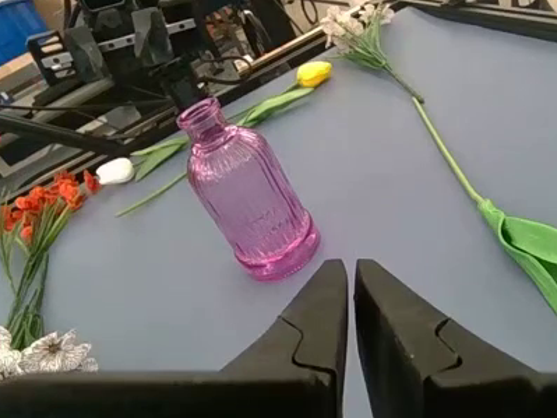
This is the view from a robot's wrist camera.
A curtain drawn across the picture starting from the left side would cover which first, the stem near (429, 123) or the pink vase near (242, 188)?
the pink vase
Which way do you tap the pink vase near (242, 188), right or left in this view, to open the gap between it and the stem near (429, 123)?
left
